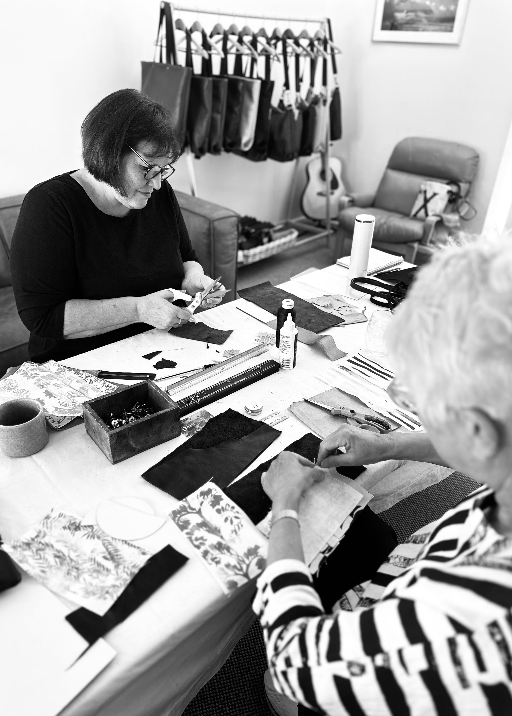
What would a ruler say the wooden box at 135,429 is, lengthwise, in feet? Answer: 0.6 ft
How far off is the paper pattern piece at 222,537 from whoever took this picture, in feet? Answer: 3.8 ft
If I drew a straight line from the wooden box at 135,429 to the metal ruler at 217,368, how long would it be, in feet? Answer: 1.1 ft
Is it the hanging leather handbag at 199,107 or the suede fabric piece at 252,480 that's closer to the camera? Answer: the suede fabric piece
